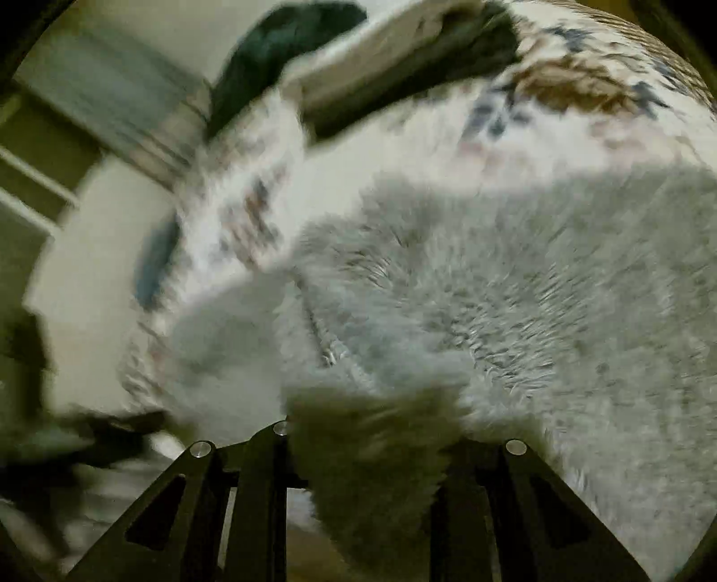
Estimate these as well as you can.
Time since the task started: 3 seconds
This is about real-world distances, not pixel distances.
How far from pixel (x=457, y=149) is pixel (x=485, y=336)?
About 16.7 centimeters.
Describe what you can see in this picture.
A black gripper is at the bottom of the view, with fluffy grey fabric bunched between its fingers. The fabric lies over a pale surface with a floral pattern, and some dark and beige cloth items rest near the top. The left side is blurry.
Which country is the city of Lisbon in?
Lisbon is in Portugal.
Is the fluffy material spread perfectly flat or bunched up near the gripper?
Bunched up
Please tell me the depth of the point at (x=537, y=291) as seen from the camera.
About 14.0 centimeters.
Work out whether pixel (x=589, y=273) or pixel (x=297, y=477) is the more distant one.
I think pixel (x=589, y=273).
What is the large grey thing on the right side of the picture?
A fluffy grey fabric, like a blanket
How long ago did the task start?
3 seconds ago
